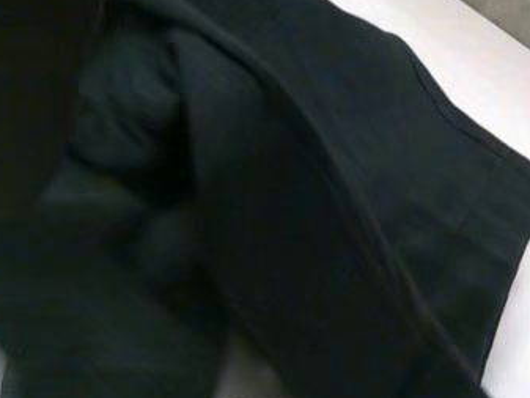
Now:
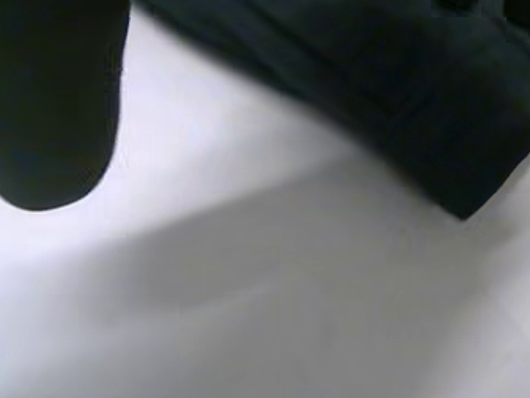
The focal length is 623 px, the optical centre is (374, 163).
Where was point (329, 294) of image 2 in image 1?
out of view
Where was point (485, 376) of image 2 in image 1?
out of view
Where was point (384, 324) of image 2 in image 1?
out of view
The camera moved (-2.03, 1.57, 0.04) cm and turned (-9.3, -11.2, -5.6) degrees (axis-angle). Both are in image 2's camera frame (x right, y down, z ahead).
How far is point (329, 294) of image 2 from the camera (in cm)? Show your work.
In image 1: out of view, so can't triangulate
Depth by eye ≈ 18.4 cm
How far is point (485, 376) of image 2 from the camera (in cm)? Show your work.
In image 1: out of view, so can't triangulate
Depth by eye ≈ 18.5 cm
